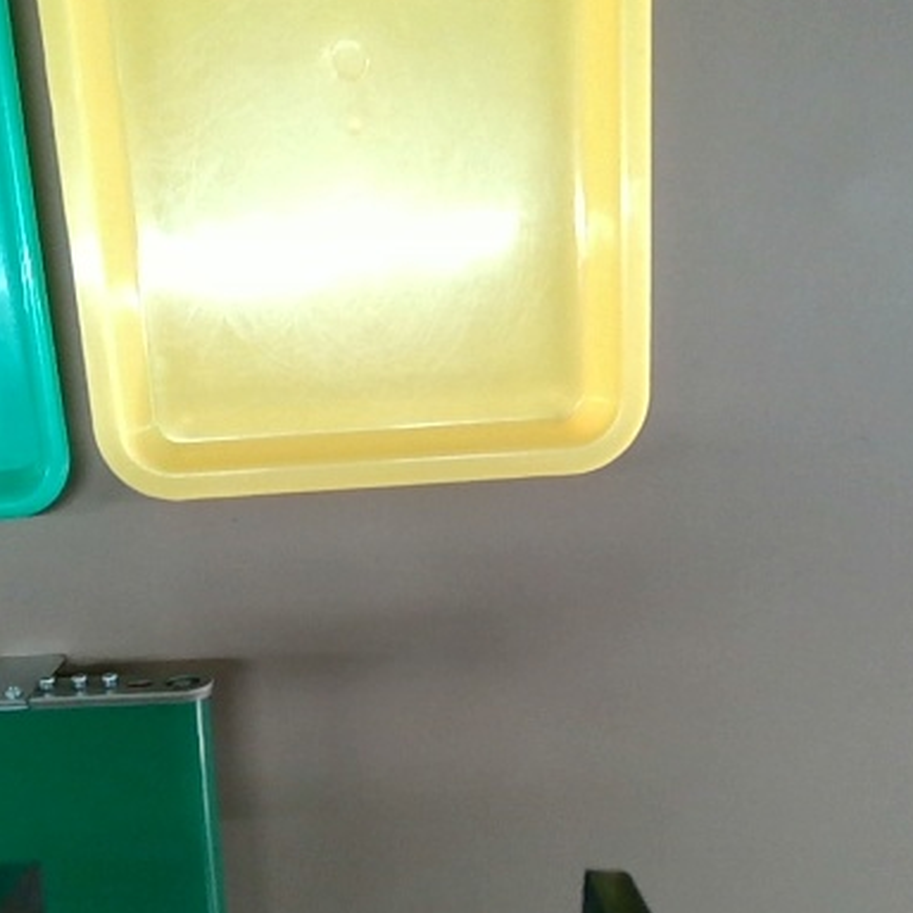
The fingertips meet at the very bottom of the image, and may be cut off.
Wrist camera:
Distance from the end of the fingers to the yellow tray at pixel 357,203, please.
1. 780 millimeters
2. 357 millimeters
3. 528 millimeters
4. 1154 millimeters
2. 357 millimeters
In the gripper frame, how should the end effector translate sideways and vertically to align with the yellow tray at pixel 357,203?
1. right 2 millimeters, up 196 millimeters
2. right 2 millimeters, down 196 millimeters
1. right 2 millimeters, up 196 millimeters
